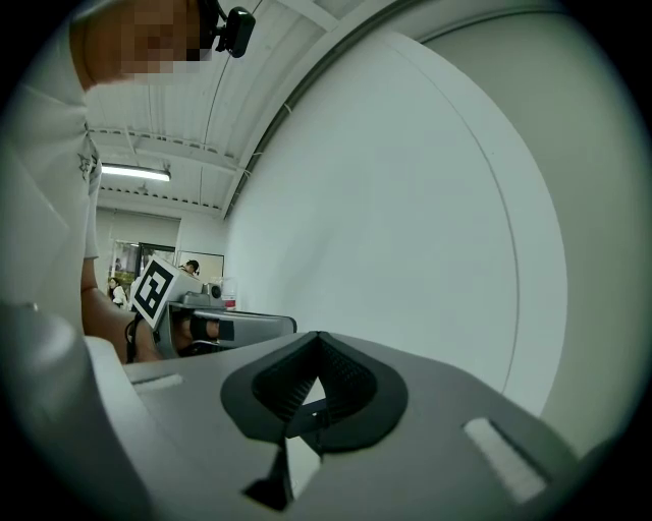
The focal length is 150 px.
### Can you tell if point (356, 165) is closer to the camera than point (450, 268)? Answer in JSON.
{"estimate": false}

### Can you tell if point (416, 335) is closer to the camera than point (285, 286)? Answer in JSON.
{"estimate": true}

### Can you tell if point (242, 218) is closer to the camera than point (360, 249)? Answer in JSON.
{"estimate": false}

### Tell me the distance from the viewpoint to point (311, 295). (Unit: millimetres) Answer in JSON.
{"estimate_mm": 540}

### Tell me the distance between point (360, 249) and point (356, 165). (Unit: millimetres) Answer in JSON.
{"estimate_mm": 276}

### What's the distance between point (242, 218) and point (450, 268)? (Unit: millimetres) Answer in JSON.
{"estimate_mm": 2063}

